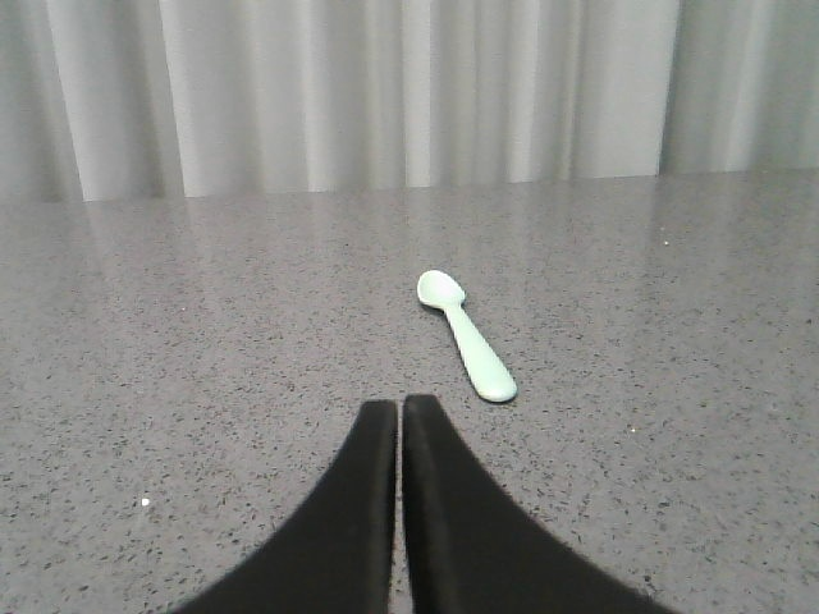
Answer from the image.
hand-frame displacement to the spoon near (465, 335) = 1.8 inches right, 4.0 inches down and 9.7 inches forward
